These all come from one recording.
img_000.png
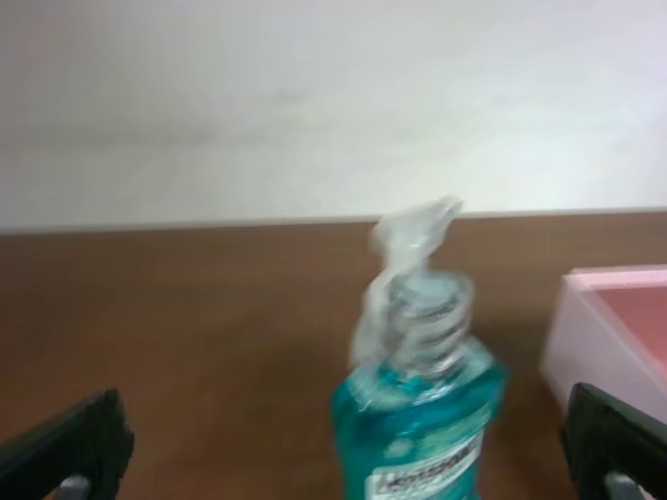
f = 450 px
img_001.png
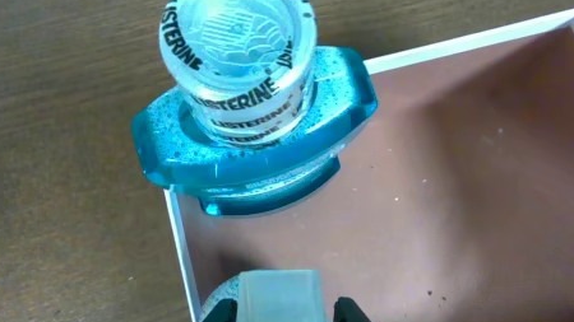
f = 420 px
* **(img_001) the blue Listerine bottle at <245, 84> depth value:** 7.9 cm.
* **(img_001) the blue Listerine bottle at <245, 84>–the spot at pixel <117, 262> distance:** 20.2 cm.
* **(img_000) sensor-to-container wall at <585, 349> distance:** 29.9 cm.
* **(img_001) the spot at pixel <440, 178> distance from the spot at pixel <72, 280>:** 22.8 cm.
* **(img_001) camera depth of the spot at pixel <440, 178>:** 25.2 cm.
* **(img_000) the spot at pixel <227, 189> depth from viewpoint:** 62.1 cm.
